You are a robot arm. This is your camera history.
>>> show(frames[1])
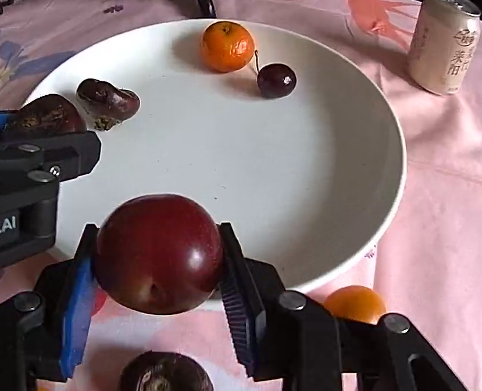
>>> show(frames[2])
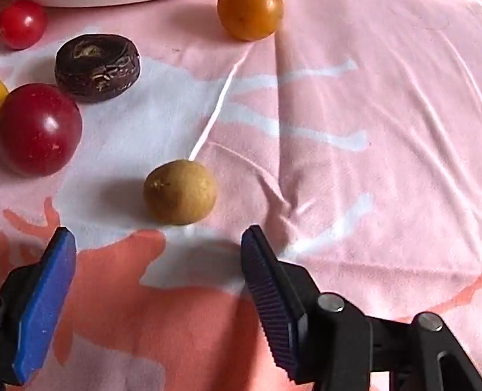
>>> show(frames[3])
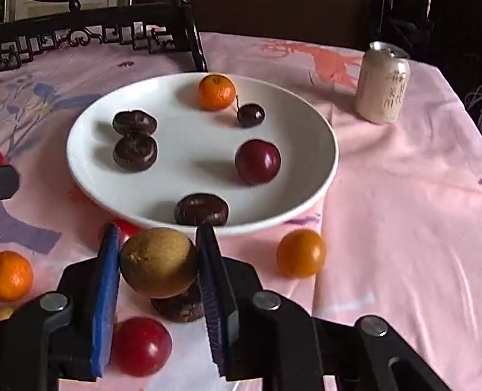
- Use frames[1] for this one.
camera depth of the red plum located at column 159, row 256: 9.6 centimetres
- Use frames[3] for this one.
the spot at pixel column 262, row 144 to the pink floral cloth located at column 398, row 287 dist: 16.6 centimetres
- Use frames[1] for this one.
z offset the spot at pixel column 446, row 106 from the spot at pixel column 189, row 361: 14.7 centimetres
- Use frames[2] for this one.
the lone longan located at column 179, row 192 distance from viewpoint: 11.9 centimetres
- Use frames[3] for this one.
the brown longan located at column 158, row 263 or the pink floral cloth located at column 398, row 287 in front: The brown longan
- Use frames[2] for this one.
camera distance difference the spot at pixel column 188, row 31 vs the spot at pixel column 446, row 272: 5.3 centimetres
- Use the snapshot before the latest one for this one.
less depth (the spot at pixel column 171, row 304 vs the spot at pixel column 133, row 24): The spot at pixel column 171, row 304
